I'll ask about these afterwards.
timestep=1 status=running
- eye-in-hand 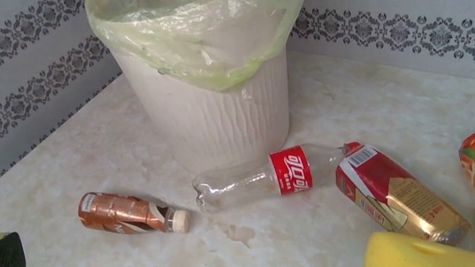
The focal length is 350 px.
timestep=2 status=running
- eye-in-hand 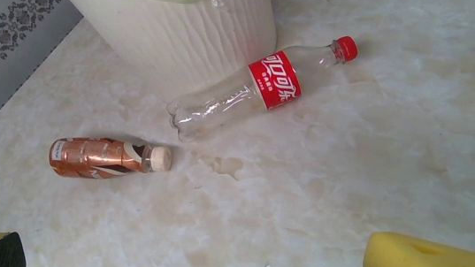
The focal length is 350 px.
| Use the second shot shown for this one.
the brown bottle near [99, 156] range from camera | 45.2 cm |
